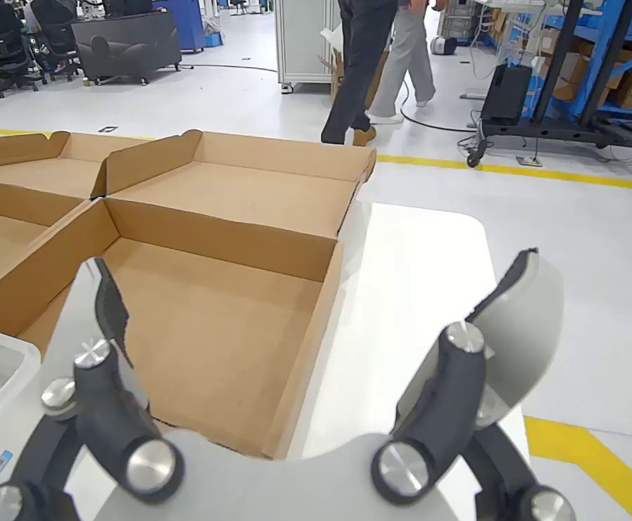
Q1. How much farther than the point at (334, 344) is the point at (143, 66) from the camera?
Options: 1.14 m | 1.73 m | 3.96 m | 2.62 m
A1. 2.62 m

Q2. The point at (44, 6): how much farther than the point at (181, 226)?
Options: 4.12 m | 2.39 m
A2. 2.39 m

Q3. Quick one: depth of the point at (309, 297)?
Options: 0.39 m | 0.79 m | 0.55 m
A3. 0.39 m

Q4. Is it the case that the point at (358, 3) lies farther from the camera than the point at (462, 138)?
Options: No | Yes
A4. No

